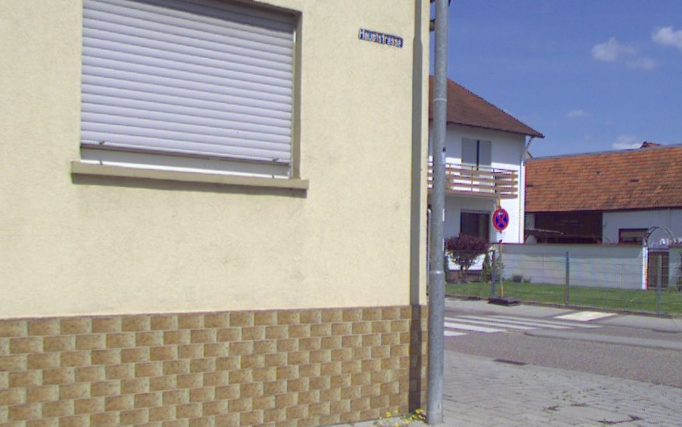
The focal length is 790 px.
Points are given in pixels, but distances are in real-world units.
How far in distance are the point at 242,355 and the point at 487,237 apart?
90.8ft

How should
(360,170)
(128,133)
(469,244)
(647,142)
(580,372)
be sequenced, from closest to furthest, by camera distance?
(128,133) → (360,170) → (580,372) → (469,244) → (647,142)

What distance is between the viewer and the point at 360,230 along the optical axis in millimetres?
6509

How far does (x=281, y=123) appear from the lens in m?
6.20

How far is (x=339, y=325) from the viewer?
20.7ft

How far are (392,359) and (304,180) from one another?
1.67 metres

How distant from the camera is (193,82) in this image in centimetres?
578

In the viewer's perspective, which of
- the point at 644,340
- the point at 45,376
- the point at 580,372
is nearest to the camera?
the point at 45,376

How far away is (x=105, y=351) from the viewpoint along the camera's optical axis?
5.20 metres

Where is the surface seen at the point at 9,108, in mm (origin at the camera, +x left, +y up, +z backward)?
(2073, 627, -4958)

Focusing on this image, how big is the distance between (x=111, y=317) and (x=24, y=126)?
1.31 m

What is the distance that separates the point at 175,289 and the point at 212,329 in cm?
39

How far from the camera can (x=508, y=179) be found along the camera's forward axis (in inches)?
1237

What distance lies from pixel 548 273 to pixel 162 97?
26.4 metres

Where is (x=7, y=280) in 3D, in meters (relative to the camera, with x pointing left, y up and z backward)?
(2.09, -0.41, -4.92)

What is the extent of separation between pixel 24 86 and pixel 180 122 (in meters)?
1.09

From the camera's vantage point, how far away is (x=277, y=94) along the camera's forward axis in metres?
6.18

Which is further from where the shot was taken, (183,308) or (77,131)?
(183,308)

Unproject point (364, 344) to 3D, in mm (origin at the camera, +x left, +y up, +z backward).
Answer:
(-190, -1037, -6429)

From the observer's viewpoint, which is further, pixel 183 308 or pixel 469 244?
pixel 469 244

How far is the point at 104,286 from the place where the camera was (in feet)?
17.3

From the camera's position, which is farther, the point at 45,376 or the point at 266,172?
the point at 266,172

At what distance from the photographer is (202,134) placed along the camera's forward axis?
5814 mm
